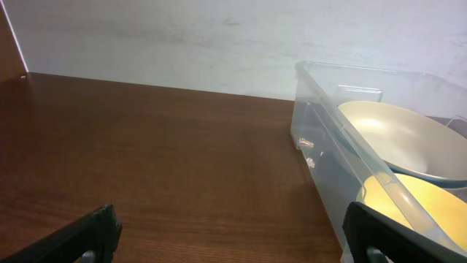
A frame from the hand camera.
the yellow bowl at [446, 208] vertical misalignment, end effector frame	11.0 centimetres down
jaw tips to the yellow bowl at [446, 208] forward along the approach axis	11.8 centimetres
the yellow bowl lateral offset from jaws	22.7 centimetres right
